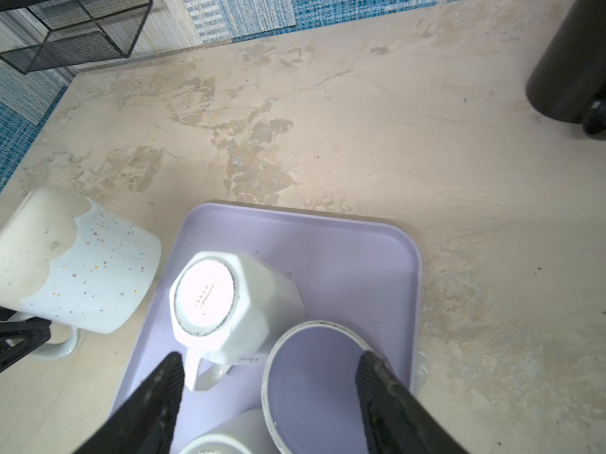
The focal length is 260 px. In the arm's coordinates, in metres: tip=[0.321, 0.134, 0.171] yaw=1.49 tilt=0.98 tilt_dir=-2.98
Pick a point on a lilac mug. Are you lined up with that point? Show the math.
Lilac mug: at (316, 385)
Where the gripper would land, going straight down: (306, 367)
Error right in the image ≈ 0.005 m
Error up in the image ≈ -0.009 m
Image right, in the arm's axes = (cos(yaw), sin(yaw)) = (cos(1.49), sin(1.49)) = (0.081, 0.997)
Image up, in the arm's axes = (-sin(yaw), cos(yaw)) = (-0.997, 0.081)
Move = error right × image right + error up × image up = 0.005 × (0.081, 0.997) + (-0.009) × (-0.997, 0.081) = (0.009, 0.004) m
Target = tip + move = (0.321, 0.134) + (0.009, 0.004) = (0.330, 0.138) m
Length of the move = √(0.009² + 0.004²) = 0.010 m
Lined up (within 0.02 m)? 0.010 < 0.02, so yes
